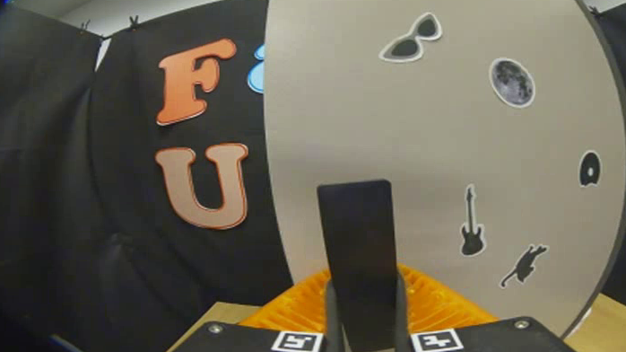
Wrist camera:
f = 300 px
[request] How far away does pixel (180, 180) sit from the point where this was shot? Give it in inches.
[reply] 33.0 inches from the camera.
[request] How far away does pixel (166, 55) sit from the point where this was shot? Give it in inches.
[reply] 32.5 inches from the camera.
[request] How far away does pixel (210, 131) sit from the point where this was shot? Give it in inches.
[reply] 31.9 inches from the camera.
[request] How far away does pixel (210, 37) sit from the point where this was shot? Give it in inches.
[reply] 31.8 inches from the camera.
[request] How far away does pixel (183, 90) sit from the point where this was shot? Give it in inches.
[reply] 32.0 inches from the camera.
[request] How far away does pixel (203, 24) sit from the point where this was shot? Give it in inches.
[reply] 32.0 inches from the camera.
